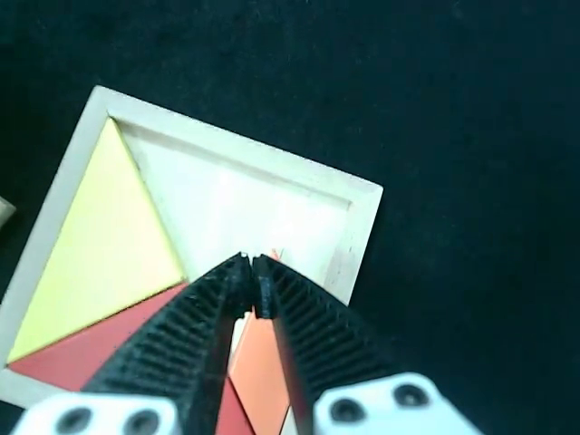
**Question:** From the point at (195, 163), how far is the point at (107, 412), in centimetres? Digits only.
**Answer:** 11.3

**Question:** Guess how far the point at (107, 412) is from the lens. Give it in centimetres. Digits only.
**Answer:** 7.2

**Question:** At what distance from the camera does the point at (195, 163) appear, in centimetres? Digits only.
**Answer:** 17.1

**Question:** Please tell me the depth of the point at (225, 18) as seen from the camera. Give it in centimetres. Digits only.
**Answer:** 18.3

